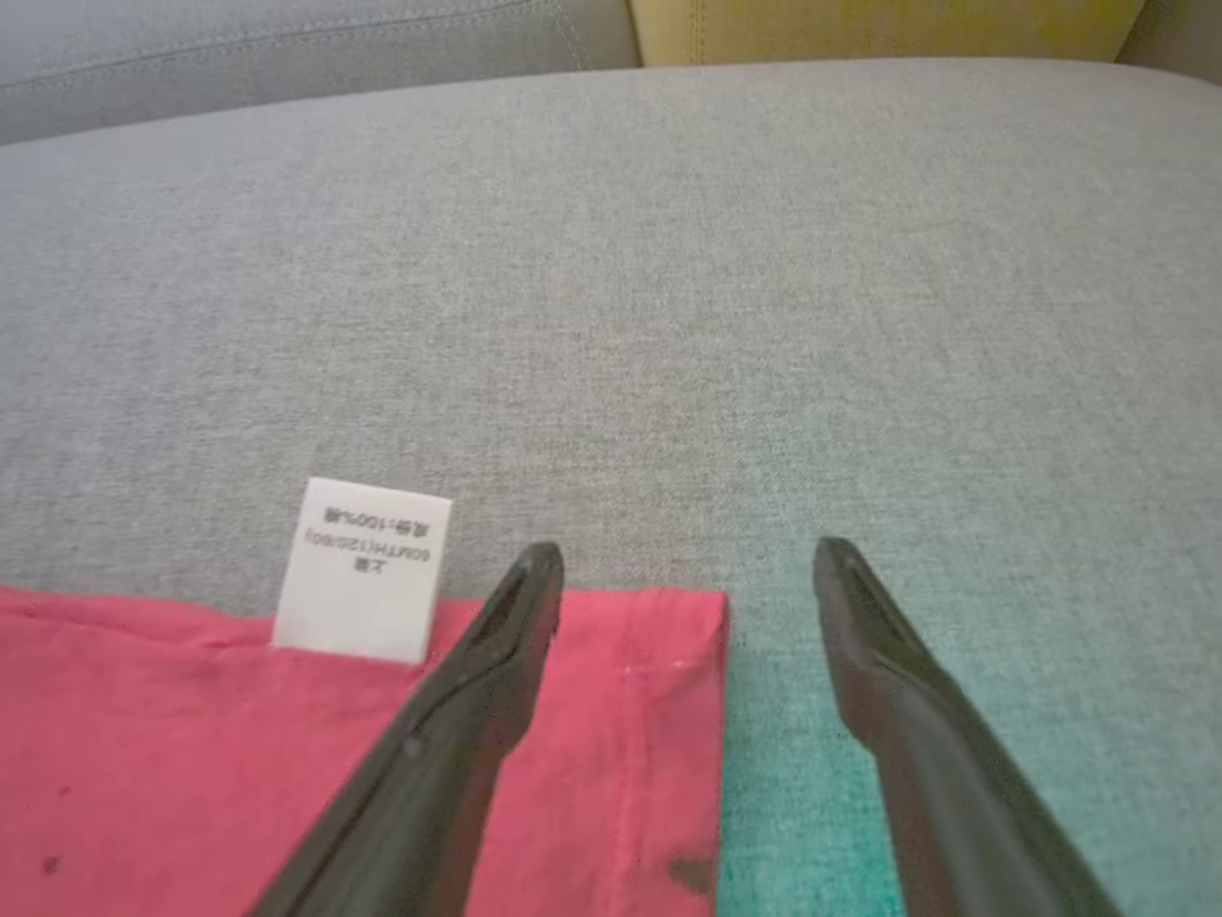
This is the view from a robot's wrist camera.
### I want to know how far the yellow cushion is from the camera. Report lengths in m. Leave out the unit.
0.36

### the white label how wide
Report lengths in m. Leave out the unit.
0.03

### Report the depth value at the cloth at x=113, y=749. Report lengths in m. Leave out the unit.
0.11

